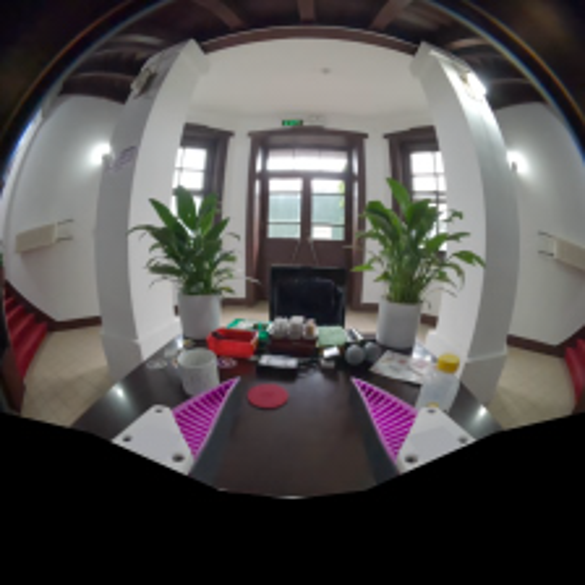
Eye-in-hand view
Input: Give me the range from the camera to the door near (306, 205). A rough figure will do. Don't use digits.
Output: Three hundred sixty-four centimetres
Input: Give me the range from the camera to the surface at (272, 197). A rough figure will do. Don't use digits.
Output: Three hundred sixty-six centimetres
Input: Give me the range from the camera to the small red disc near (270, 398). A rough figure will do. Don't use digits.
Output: Forty-six centimetres
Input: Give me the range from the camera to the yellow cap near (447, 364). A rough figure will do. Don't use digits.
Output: Twenty-seven centimetres
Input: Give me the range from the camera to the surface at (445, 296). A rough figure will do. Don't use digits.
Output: One hundred thirty-six centimetres
